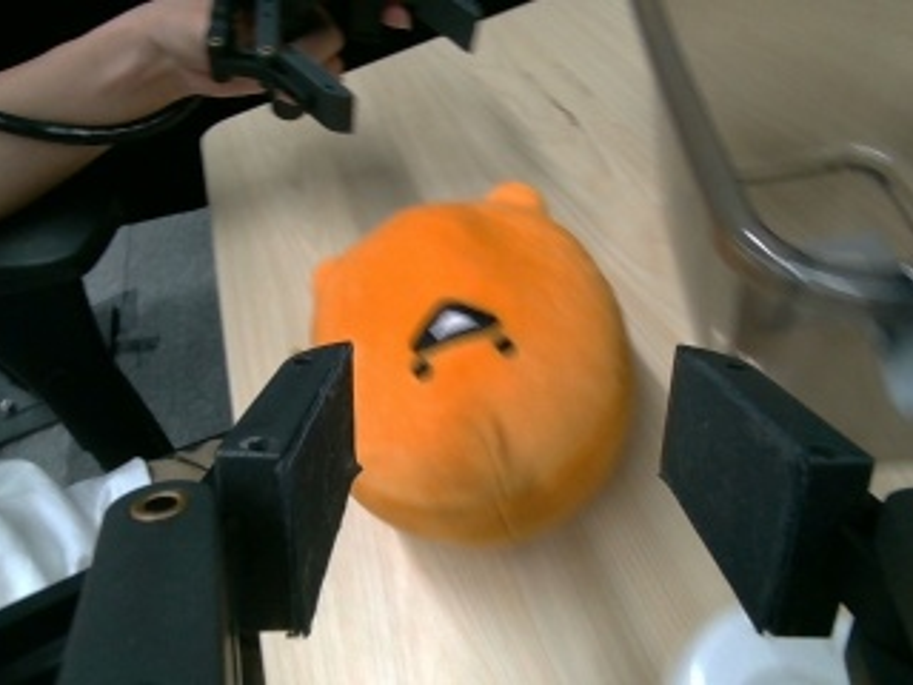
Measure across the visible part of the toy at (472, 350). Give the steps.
Actual span: about 12.7 cm
Opposite edges: (434, 203), (522, 537)
Span in pixels = sqrt((522 - 434)^2 + (537 - 203)^2) = 345 px
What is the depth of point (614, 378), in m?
0.203
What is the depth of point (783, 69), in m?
0.414
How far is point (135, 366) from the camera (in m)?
1.406
